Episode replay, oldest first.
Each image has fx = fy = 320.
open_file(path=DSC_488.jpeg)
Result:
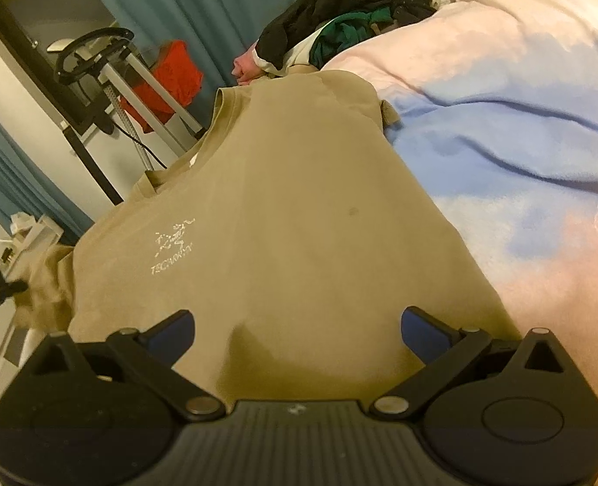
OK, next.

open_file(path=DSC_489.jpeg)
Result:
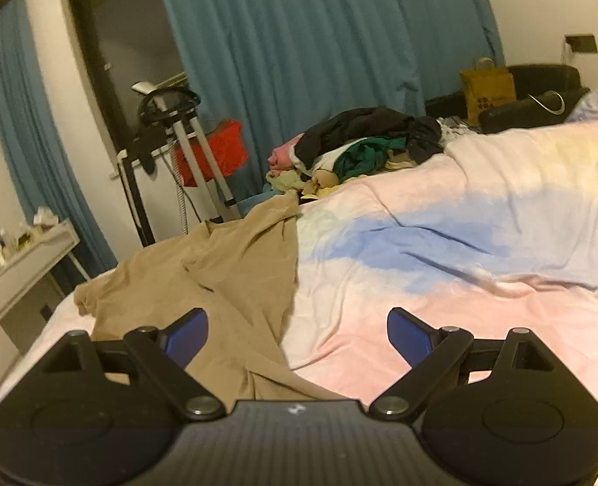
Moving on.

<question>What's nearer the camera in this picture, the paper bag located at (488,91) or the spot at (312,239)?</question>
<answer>The spot at (312,239)</answer>
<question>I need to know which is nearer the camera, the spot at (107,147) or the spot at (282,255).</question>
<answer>The spot at (282,255)</answer>
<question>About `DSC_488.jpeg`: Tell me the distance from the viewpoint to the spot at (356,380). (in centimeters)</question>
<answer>13.2 centimetres</answer>
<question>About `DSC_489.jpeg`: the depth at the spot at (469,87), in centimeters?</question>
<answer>130.2 centimetres</answer>
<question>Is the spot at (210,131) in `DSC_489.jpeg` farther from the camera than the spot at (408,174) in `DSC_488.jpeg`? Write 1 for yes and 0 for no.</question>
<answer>1</answer>
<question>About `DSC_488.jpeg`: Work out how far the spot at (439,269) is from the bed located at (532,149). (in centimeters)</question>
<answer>10.1 centimetres</answer>
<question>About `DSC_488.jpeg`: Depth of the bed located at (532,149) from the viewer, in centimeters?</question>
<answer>15.3 centimetres</answer>
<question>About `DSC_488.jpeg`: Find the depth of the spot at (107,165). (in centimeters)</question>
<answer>144.4 centimetres</answer>
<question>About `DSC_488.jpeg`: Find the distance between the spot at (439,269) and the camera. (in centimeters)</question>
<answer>14.9 centimetres</answer>
